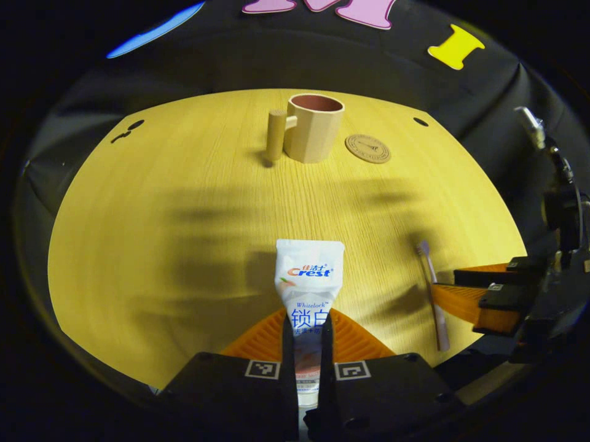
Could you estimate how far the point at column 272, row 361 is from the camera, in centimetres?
7.2 cm
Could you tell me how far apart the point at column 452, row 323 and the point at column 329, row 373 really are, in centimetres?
23.5 cm
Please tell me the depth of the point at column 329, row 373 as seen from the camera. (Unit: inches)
2.4 in
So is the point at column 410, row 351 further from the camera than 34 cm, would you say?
no
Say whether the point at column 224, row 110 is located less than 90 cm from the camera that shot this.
yes
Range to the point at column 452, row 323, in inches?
6.5 in
